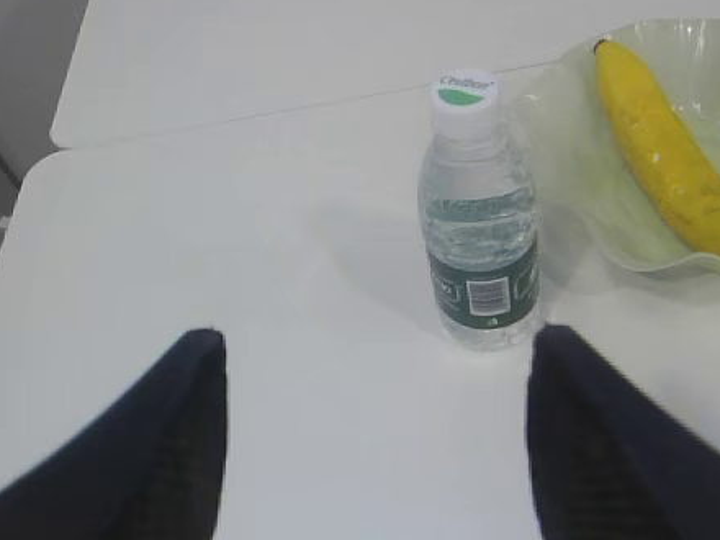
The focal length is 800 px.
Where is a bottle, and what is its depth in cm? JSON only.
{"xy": [478, 208], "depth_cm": 37.4}
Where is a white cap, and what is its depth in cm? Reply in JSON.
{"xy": [467, 100], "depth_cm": 34.0}
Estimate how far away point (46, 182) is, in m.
0.623
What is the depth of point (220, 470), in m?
0.113
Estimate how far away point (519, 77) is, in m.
0.603
